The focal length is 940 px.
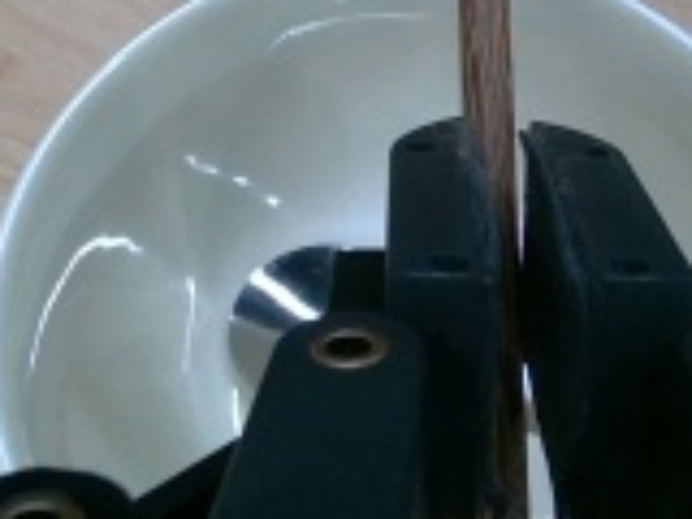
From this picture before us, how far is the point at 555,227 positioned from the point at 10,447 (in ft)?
0.253

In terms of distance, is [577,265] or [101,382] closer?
[577,265]

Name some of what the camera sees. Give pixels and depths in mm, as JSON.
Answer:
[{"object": "white bowl", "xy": [157, 175], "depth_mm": 164}]

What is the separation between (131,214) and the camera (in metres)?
0.161

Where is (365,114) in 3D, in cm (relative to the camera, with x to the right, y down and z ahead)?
(0.4, -2.9, 18.3)

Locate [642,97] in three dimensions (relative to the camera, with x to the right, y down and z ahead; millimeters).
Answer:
(51, -28, 156)

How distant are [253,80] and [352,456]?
11.7cm

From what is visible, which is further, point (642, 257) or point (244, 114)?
point (244, 114)

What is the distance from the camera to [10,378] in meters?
0.130

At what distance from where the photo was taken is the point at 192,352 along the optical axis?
0.182 m

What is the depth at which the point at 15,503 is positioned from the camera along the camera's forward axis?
65 millimetres

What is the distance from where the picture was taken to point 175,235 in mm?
173

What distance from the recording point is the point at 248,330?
186mm

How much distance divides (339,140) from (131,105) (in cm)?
4.7

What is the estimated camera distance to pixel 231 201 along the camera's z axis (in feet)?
0.594

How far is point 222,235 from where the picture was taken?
18.3cm

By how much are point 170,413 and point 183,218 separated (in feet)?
0.114

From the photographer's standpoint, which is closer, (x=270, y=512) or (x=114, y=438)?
(x=270, y=512)
